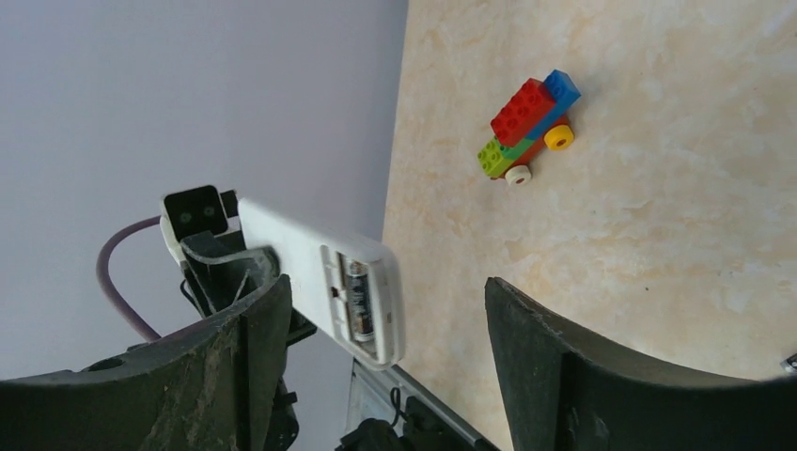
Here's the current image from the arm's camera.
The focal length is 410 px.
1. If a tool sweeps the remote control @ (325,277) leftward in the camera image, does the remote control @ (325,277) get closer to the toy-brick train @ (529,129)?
no
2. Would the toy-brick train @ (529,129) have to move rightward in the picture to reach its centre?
no
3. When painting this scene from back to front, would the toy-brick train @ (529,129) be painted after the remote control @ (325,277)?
no
